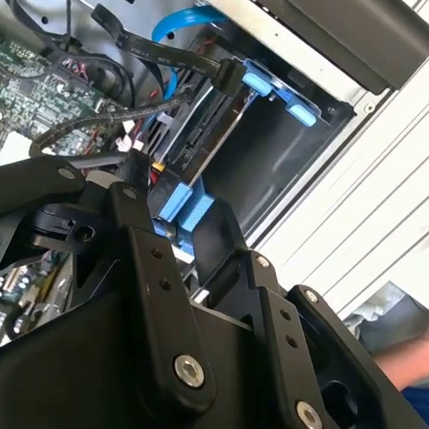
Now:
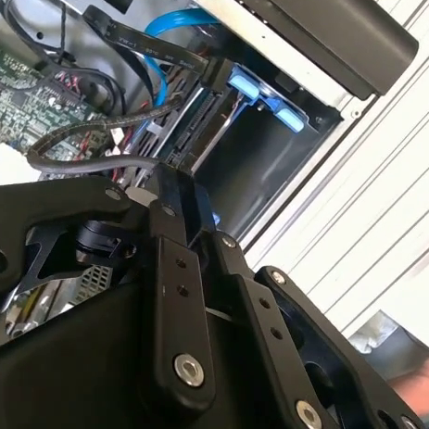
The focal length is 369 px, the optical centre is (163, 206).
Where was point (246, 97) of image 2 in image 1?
[257, 92]
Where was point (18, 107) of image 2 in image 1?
[26, 95]
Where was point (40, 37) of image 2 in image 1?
[45, 22]
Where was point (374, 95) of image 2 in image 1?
[389, 90]
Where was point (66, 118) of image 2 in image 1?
[75, 104]
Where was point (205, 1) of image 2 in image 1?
[216, 0]
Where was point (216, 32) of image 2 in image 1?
[227, 28]
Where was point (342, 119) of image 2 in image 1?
[355, 114]
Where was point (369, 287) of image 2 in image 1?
[377, 261]
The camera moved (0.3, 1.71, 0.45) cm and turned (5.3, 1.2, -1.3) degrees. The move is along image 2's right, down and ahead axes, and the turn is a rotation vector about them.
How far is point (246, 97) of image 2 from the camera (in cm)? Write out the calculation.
In image 1: (257, 92)
Lens distortion: small
With the camera's turn undone = (257, 92) rotated by (-5.3, -1.2, 1.3) degrees = (249, 131)
Parallax in y = 131 − 97 = 34 px
Pixels from centre = 131 − 206 = -75 px
Depth = (focal length × move down − pixels from centre × move ahead) / parallax = (369 × 1.71 − (-75) × 0.45) / 34 = (630.99 − (-33.75)) / 34 = 664.74 / 34 = 19.6 cm
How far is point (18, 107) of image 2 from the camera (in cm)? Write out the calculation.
In image 1: (26, 95)
Lens distortion: small
With the camera's turn undone = (26, 95) rotated by (-5.3, -1.2, 1.3) degrees = (23, 128)
Parallax in y = 128 − 107 = 21 px
Pixels from centre = 128 − 206 = -78 px
Depth = (focal length × move down − pixels from centre × move ahead) / parallax = (369 × 1.71 − (-78) × 0.45) / 21 = (630.99 − (-35.1)) / 21 = 666.09 / 21 = 31.7 cm
